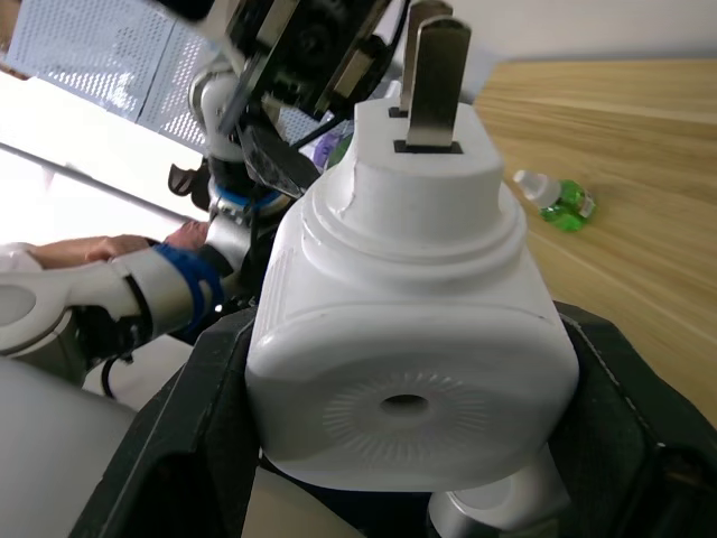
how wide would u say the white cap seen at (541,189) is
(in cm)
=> 2.7 cm
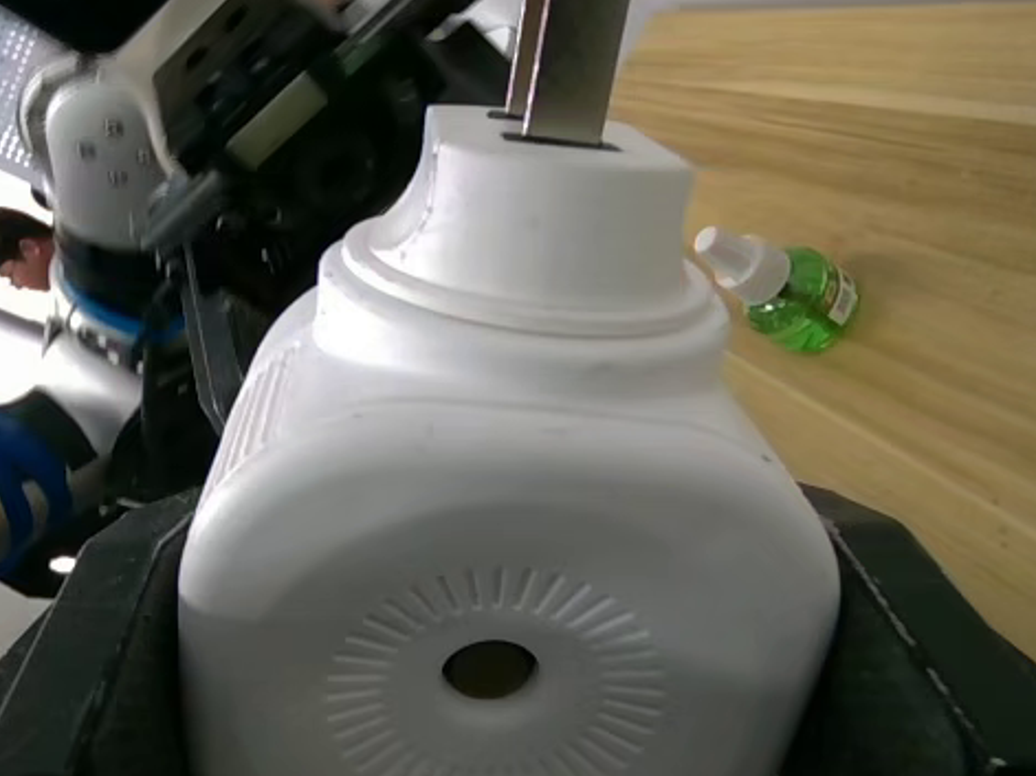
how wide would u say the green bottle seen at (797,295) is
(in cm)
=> 4.0 cm
